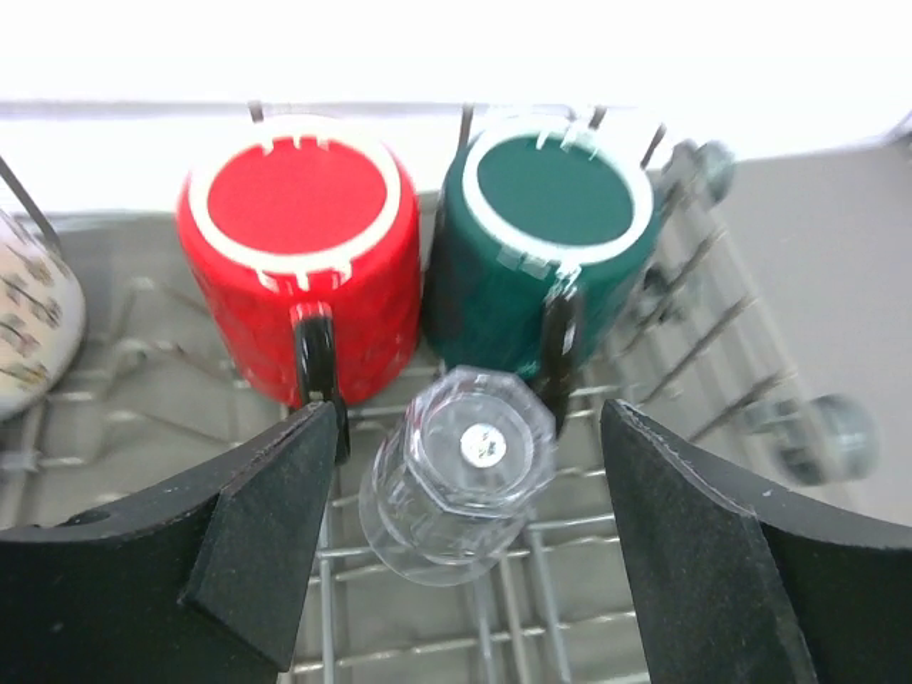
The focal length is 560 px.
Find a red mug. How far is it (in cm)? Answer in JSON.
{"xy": [299, 217], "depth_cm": 18.6}
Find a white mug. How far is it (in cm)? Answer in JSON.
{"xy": [43, 302], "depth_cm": 21.2}
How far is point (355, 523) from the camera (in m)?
0.23
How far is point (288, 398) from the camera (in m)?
0.23
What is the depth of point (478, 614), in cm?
21.3
